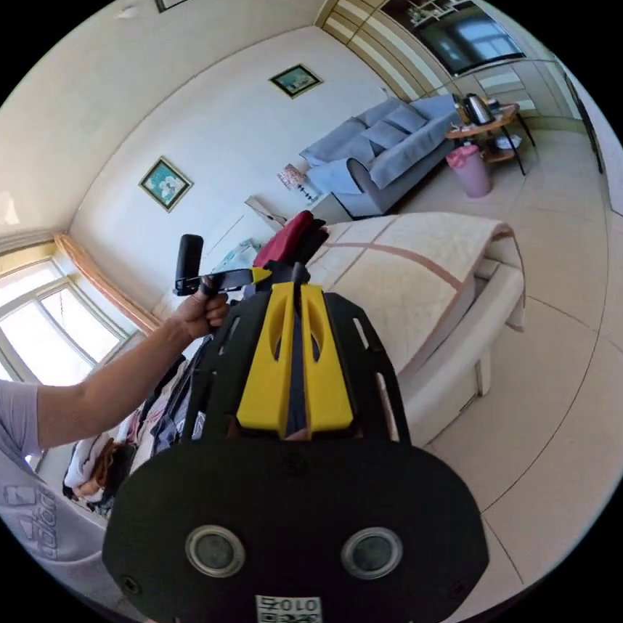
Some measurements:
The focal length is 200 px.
depth from camera for the surface at 470,271
Use m.
Answer:
0.21 m
depth from camera for the surface at 237,238
Use m.
Answer:
2.21 m
depth from camera for the surface at 308,139
Use m.
Answer:
1.97 m
depth from camera for the surface at 192,189
Use m.
Answer:
1.89 m
depth from camera for the surface at 476,307
Use m.
Answer:
0.27 m
depth from camera for the surface at 140,284
Use m.
Answer:
2.09 m
Could you estimate how far the surface at 216,233 is from the camera? Use m.
Answer:
2.17 m
